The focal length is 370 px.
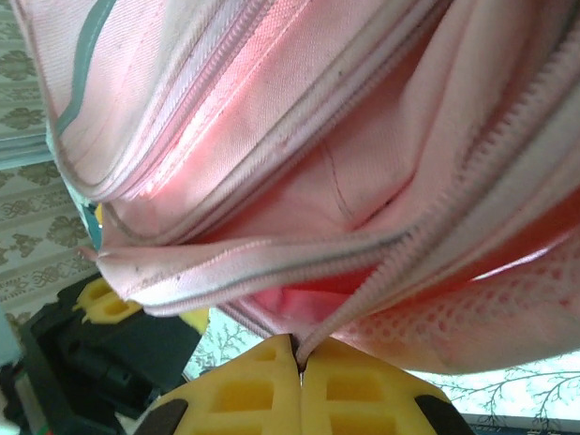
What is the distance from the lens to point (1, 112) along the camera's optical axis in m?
0.627

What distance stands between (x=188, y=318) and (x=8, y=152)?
722 millimetres

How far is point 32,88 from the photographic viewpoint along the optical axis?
0.606 m

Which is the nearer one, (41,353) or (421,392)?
(421,392)

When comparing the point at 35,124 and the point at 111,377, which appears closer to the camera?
the point at 111,377

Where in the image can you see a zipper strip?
(368,281)

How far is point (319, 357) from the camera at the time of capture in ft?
0.253

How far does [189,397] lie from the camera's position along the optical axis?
6.3cm

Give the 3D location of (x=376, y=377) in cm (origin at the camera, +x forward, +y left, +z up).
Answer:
(7.0, -1.7, -3.1)

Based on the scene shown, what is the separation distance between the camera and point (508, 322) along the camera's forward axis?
71mm

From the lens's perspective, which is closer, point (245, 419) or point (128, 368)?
point (245, 419)

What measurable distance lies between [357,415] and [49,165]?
0.866 metres

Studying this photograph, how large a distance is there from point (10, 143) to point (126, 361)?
725mm

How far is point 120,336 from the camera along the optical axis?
16.0 centimetres

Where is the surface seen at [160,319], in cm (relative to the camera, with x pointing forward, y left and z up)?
(17.3, 6.1, -4.8)

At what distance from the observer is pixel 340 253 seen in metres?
0.077

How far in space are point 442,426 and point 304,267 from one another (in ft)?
0.127

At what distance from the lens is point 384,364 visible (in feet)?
0.240
